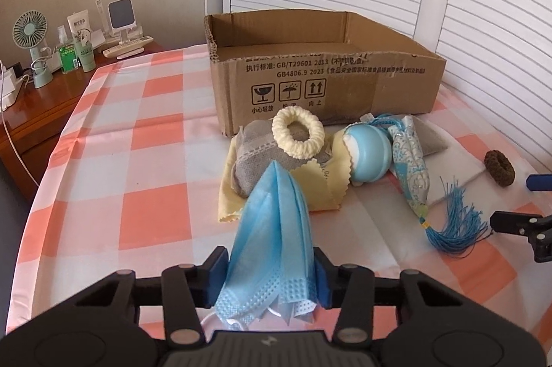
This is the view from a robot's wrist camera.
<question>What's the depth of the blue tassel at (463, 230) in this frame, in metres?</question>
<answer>0.191 m</answer>
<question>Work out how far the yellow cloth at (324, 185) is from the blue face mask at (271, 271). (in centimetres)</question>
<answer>9.2 cm</answer>
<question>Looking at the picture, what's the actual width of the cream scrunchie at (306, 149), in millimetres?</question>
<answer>44 mm</answer>
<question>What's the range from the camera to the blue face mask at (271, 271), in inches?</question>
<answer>4.8 in</answer>
